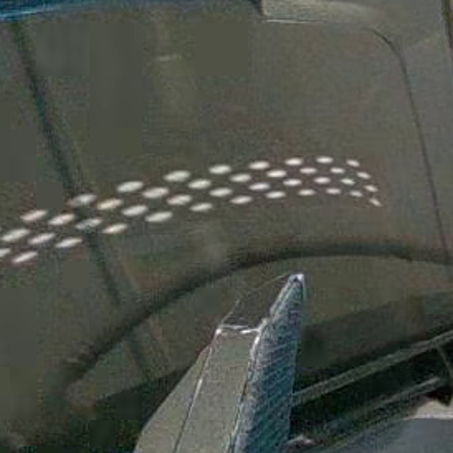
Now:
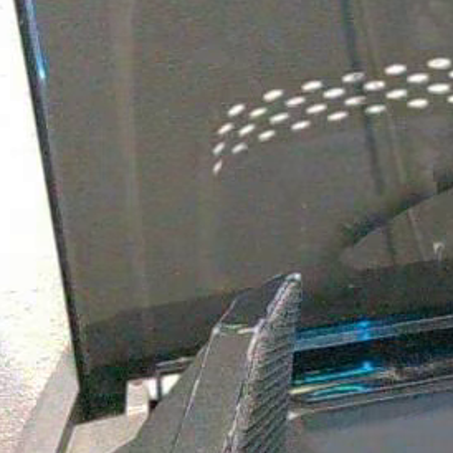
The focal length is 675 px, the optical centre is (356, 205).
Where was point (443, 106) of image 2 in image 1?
[144, 227]
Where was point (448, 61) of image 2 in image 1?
[140, 183]
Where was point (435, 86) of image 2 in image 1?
[130, 209]
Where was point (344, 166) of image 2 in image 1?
[43, 307]
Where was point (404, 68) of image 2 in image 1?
[93, 197]
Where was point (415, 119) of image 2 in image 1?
[116, 245]
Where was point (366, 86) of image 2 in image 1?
[51, 222]
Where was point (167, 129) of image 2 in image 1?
out of view
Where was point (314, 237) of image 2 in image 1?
[20, 390]
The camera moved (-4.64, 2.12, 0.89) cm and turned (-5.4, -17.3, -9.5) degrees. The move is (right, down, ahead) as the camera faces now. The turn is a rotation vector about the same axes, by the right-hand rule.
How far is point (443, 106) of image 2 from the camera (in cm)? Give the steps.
Match in image 1: (144, 227)
Lens distortion: small
Without the rotation = (144, 227) rotated by (5.4, 17.3, 9.5) degrees = (358, 146)
Disparity in x = 358 - 443 = -85 px
Pixels from centre = 358 - 356 = 2 px
Depth = (focal length * move right - pixels from centre * move ahead) / disparity = (675 * (-4.64) - 2 * 0.89) / (-85) = (-3132 - 1.78) / (-85) = -3133.78 / (-85) = 36.9 cm
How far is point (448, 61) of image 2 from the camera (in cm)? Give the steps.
Match in image 1: (140, 183)
Lens distortion: small
Without the rotation = (140, 183) rotated by (5.4, 17.3, 9.5) degrees = (360, 104)
Disparity in x = 360 - 448 = -88 px
Pixels from centre = 360 - 356 = 4 px
Depth = (focal length * move right - pixels from centre * move ahead) / disparity = (675 * (-4.64) - 4 * 0.89) / (-88) = (-3132 - 3.56) / (-88) = -3135.56 / (-88) = 35.6 cm
